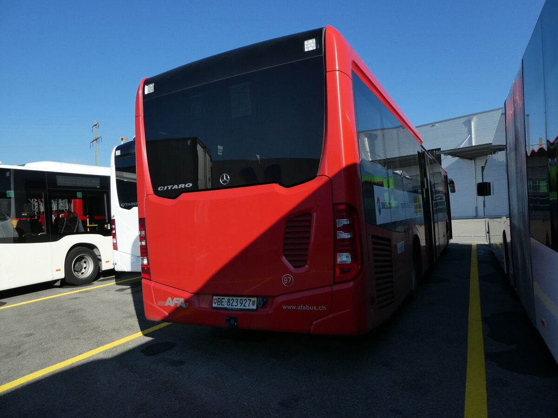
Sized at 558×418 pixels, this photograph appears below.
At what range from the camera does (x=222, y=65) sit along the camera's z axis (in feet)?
12.5

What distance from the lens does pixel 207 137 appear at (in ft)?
12.5

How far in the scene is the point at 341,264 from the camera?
3230 mm

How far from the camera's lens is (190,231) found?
3.86 metres

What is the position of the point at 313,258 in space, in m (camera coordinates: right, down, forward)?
(0.30, 0.43, 3.30)

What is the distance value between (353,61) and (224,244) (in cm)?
216

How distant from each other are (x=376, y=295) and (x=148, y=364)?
7.70 feet

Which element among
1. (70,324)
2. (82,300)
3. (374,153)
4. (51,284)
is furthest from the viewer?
(51,284)

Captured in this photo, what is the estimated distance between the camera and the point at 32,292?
8.61 metres

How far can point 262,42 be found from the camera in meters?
3.71

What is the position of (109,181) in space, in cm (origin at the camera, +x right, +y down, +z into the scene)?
(-441, -72, 995)

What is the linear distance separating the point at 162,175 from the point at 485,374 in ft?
11.9

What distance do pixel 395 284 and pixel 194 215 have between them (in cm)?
234

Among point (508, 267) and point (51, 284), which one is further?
point (51, 284)

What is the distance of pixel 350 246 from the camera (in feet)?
10.6

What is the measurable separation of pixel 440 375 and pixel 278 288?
5.23 ft

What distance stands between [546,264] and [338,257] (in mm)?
1622

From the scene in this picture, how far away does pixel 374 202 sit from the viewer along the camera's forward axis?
3.72 m

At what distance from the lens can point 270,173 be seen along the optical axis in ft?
11.4

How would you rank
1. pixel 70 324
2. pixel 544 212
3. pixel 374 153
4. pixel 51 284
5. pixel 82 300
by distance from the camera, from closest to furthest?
pixel 544 212 < pixel 374 153 < pixel 70 324 < pixel 82 300 < pixel 51 284

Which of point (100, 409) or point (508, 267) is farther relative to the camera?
point (508, 267)

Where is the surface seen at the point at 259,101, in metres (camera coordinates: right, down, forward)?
(-0.18, -1.01, 3.60)
